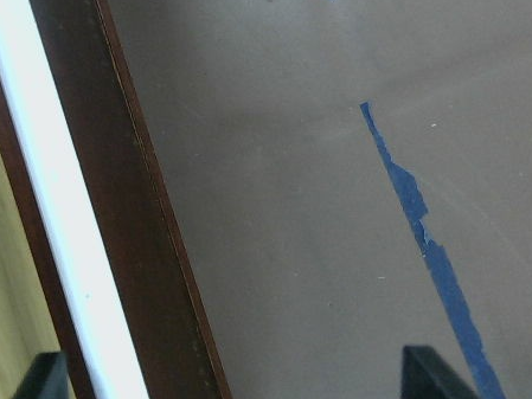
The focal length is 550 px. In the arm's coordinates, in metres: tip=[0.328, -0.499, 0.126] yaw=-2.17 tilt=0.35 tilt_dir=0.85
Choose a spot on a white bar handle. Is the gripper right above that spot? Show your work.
White bar handle: at (32, 175)
Spot straight below the gripper: (301, 258)
Gap right in the picture ≈ -0.039 m
Gap up in the picture ≈ 0.057 m
Picture right, in the arm's axes = (cos(yaw), sin(yaw)) = (cos(-2.17), sin(-2.17)) = (-0.564, -0.826)
Picture up, in the arm's axes = (-sin(yaw), cos(yaw)) = (0.826, -0.564)
Move = gap right × picture right + gap up × picture up = -0.039 × (-0.564, -0.826) + 0.057 × (0.826, -0.564) = (0.069, 0.000) m
Goal = tip + move = (0.328, -0.499) + (0.069, 0.000) = (0.397, -0.499) m
Distance to move = √(0.069² + 0.000²) = 0.069 m
Lined up (within 0.02 m)? 0.069 ≥ 0.02, so no
